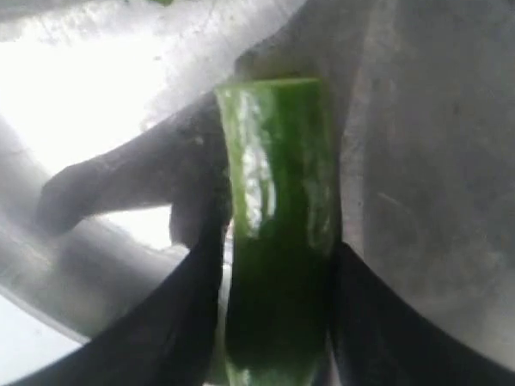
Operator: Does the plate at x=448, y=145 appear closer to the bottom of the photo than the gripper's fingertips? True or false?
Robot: False.
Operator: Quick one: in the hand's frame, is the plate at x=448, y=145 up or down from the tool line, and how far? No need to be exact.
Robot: Shift 4 centimeters up.
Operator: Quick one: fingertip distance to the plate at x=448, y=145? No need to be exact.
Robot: About 6 centimeters from the plate at x=448, y=145.
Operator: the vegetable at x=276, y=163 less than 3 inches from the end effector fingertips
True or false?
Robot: true
